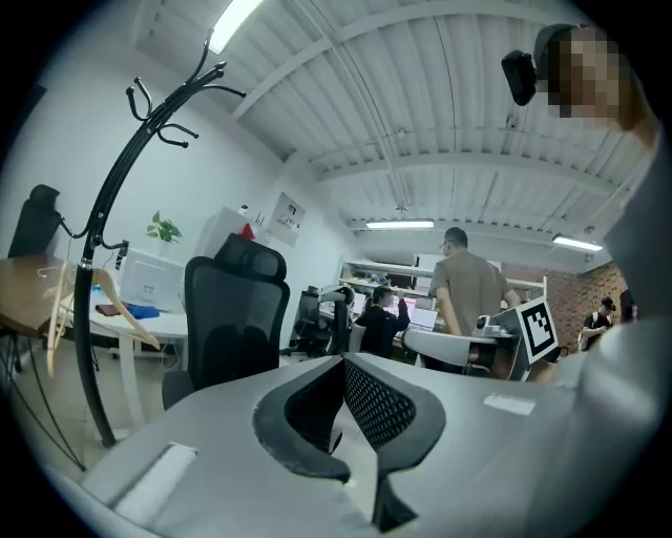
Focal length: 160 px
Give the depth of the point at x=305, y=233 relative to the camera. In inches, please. About 87.4 in.
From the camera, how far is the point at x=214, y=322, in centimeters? About 50.7 cm.
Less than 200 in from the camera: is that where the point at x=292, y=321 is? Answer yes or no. Yes.
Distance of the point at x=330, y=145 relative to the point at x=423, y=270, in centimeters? About 238.5 cm.
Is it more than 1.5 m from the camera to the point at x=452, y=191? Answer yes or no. Yes.
